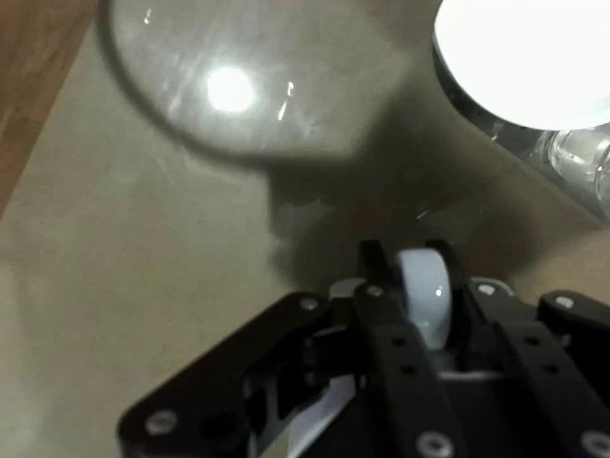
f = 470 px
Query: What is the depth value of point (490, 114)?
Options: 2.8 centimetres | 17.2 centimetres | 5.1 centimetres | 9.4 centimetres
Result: 17.2 centimetres
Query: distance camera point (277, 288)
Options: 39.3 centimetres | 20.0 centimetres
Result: 20.0 centimetres
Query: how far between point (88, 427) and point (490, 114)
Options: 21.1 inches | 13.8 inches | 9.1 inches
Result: 9.1 inches
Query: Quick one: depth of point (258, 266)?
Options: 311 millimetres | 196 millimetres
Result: 196 millimetres
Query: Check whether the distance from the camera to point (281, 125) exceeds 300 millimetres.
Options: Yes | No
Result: No
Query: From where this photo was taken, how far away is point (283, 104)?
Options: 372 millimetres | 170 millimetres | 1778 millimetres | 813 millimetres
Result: 170 millimetres
